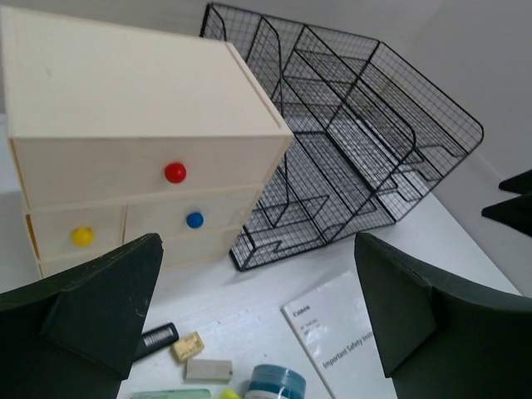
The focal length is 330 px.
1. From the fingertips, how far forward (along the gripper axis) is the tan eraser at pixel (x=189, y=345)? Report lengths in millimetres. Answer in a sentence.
In the pointing direction, the distance still to close between the jaws and the tan eraser at pixel (x=189, y=345) is 29 mm.
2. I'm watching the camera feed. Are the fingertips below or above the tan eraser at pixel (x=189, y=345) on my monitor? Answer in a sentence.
In the frame, the fingertips are above the tan eraser at pixel (x=189, y=345).
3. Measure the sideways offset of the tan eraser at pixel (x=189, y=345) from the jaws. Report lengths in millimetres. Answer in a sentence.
Laterally, the tan eraser at pixel (x=189, y=345) lies away from the gripper tips by 87 mm to the left.
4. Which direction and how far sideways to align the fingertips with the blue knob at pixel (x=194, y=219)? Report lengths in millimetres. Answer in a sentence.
Seen from the wrist camera, the blue knob at pixel (x=194, y=219) is offset from the fingertips by 74 mm to the left.
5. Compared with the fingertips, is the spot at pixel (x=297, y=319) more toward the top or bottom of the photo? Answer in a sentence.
The spot at pixel (x=297, y=319) is closer to the bottom edge than the fingertips.
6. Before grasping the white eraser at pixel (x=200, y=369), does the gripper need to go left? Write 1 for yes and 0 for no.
1
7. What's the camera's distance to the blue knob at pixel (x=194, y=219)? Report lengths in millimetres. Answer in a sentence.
The blue knob at pixel (x=194, y=219) has a depth from the camera of 358 mm.
